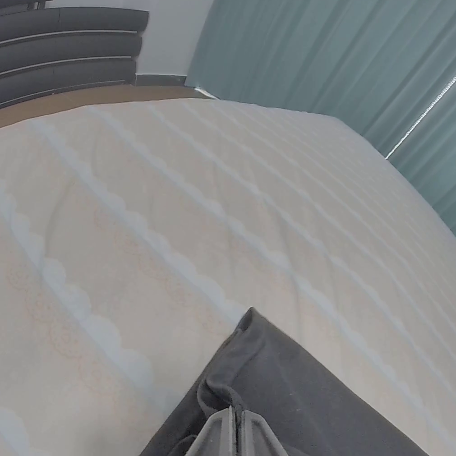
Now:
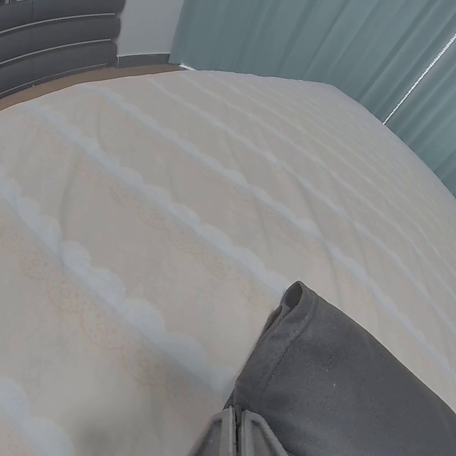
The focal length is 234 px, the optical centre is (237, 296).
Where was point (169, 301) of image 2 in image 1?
[128, 321]
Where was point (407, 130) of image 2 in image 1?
[410, 164]
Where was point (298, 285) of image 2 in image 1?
[250, 311]
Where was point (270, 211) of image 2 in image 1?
[242, 242]
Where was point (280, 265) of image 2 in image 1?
[241, 295]
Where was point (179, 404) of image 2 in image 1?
[123, 414]
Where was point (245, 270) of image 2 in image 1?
[205, 298]
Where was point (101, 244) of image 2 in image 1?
[77, 264]
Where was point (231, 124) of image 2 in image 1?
[221, 155]
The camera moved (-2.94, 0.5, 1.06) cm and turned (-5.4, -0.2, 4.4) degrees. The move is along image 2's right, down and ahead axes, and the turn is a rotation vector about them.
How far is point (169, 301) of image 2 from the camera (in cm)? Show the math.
In image 1: (128, 321)
Lens distortion: too large to triangulate
Depth ≈ 13.4 cm
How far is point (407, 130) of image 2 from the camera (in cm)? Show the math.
In image 1: (410, 164)
Lens distortion: too large to triangulate
Depth ≈ 93.5 cm
